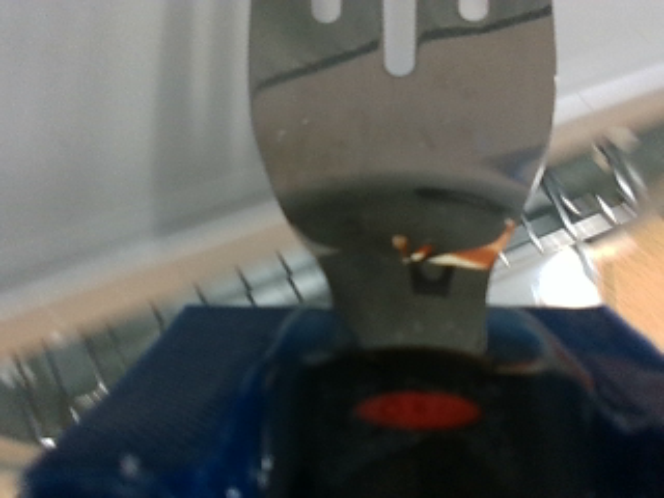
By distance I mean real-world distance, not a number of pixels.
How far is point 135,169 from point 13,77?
0.118 ft

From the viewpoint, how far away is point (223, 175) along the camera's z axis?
0.153 m

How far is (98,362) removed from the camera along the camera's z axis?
24.9cm

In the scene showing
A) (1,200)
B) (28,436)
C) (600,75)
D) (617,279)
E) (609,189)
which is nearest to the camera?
(1,200)

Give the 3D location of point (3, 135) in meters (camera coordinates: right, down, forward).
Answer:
(-0.078, -0.026, 0.147)

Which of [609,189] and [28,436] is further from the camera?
[609,189]

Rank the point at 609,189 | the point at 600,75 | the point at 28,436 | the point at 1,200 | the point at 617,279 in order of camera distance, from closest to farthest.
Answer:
the point at 1,200
the point at 600,75
the point at 28,436
the point at 609,189
the point at 617,279

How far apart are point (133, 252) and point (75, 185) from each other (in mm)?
20

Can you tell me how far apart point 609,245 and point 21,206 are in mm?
310

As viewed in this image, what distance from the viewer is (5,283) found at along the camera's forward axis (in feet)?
0.460

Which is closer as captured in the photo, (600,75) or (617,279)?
(600,75)

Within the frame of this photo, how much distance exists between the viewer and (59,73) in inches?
5.99

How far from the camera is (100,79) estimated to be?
153 millimetres

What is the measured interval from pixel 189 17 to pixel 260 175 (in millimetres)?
45

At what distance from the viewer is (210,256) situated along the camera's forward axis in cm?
15.3

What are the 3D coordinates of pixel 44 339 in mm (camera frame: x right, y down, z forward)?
(-72, 22, 154)

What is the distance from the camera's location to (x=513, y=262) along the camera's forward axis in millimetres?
332

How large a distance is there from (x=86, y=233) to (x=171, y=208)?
19 millimetres

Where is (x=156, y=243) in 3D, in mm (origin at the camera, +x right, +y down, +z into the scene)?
(-43, -1, 148)

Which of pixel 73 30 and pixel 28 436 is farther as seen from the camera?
pixel 28 436

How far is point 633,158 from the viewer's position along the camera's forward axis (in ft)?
0.975

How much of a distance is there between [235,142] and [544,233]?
225 mm

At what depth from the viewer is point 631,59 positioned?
18.0 cm
